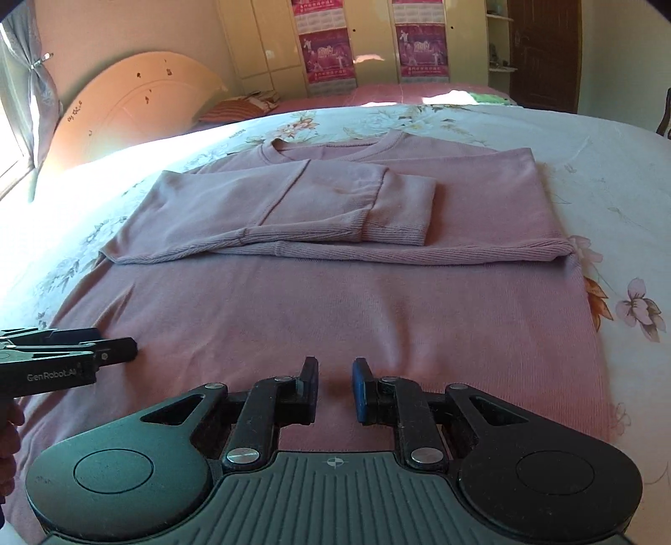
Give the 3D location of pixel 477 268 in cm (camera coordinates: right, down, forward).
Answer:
(10.1, -1.6, 20.7)

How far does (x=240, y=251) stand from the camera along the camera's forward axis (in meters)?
0.255

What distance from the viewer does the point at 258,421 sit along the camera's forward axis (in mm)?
72

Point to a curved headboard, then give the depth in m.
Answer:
(126, 101), 1.083 m

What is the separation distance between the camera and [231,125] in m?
0.575

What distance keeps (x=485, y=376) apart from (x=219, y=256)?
23.0 centimetres

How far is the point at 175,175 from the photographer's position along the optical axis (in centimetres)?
41.4

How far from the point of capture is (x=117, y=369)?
0.196 meters

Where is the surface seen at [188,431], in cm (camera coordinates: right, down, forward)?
(-3.4, 3.2, 6.2)

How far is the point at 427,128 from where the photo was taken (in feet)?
1.328

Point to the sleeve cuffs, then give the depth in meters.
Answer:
(399, 214), 0.246 meters

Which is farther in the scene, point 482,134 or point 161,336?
point 482,134

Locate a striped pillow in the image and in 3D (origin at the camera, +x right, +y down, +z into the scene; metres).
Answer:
[239, 110], at (-0.576, -1.085, 1.593)

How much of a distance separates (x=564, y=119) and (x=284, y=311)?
0.589m

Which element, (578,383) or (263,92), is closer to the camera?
(578,383)

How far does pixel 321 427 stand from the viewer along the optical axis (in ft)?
0.497

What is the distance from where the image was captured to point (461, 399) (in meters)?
0.080

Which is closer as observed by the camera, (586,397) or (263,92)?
(586,397)

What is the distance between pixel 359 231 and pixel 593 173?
1.067 feet

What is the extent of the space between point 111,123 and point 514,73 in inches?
123.54
